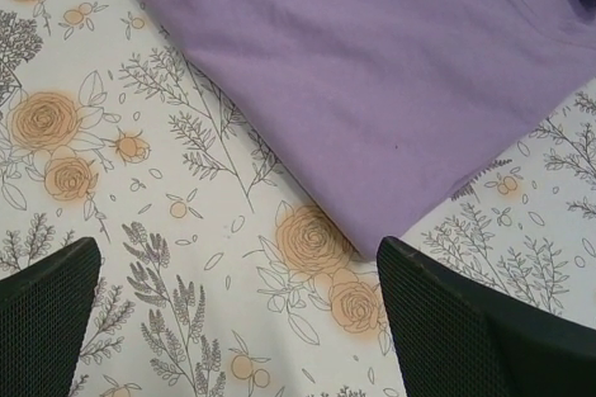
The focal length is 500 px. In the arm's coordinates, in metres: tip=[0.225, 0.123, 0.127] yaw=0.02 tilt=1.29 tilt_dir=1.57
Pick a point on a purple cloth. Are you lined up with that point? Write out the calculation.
Purple cloth: pixel (395, 24)
Where the gripper would land, going straight down: (223, 315)
Gap right in the image ≈ 0.103 m
Gap up in the image ≈ 0.173 m
Image right, in the arm's axes = (cos(yaw), sin(yaw)) = (cos(0.02), sin(0.02)) = (1.000, 0.020)
Image up, in the arm's axes = (-sin(yaw), cos(yaw)) = (-0.020, 1.000)
Move = gap right × image right + gap up × image up = 0.103 × (1.000, 0.020) + 0.173 × (-0.020, 1.000) = (0.100, 0.175) m
Target = tip + move = (0.225, 0.123) + (0.100, 0.175) = (0.325, 0.298) m
Length of the move = √(0.100² + 0.175²) = 0.202 m
Lined up (within 0.02 m)? 0.202 ≥ 0.02, so no
